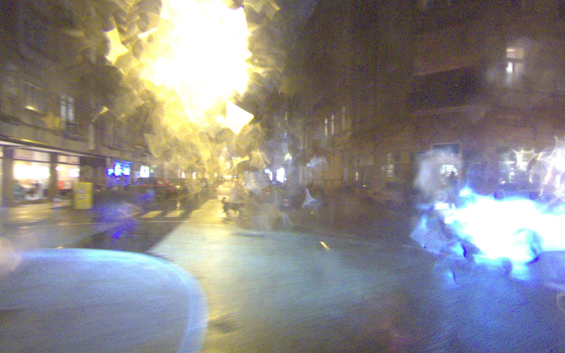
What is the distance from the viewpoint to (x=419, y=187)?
481 inches

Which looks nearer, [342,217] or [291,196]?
[342,217]

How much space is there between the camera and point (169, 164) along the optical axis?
178 feet

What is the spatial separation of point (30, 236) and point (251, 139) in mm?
37421

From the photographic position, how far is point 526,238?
5782 millimetres

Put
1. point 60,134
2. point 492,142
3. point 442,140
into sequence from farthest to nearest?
point 60,134, point 442,140, point 492,142

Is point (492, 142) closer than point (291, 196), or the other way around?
point (492, 142)

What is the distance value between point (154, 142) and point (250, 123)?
14.6 m

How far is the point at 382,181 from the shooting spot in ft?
56.3

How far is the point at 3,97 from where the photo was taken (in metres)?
14.6

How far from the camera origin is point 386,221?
995 cm

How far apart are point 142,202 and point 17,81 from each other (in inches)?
338

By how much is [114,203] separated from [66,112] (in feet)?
33.6

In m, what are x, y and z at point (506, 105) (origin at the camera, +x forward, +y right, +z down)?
(12.98, 9.98, -3.03)

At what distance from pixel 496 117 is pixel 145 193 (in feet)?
61.7

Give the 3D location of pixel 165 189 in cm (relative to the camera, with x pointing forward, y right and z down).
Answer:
(2176, -862, 89)

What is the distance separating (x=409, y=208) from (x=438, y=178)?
6.03 m

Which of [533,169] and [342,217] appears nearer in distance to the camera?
[342,217]

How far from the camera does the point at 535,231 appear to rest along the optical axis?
593cm

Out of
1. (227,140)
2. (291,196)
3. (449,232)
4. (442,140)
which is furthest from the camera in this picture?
(227,140)

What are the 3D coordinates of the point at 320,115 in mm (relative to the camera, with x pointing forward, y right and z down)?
(29221, 3757, -5818)

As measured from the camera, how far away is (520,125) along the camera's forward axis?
13.2 meters

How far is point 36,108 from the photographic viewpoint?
17985mm
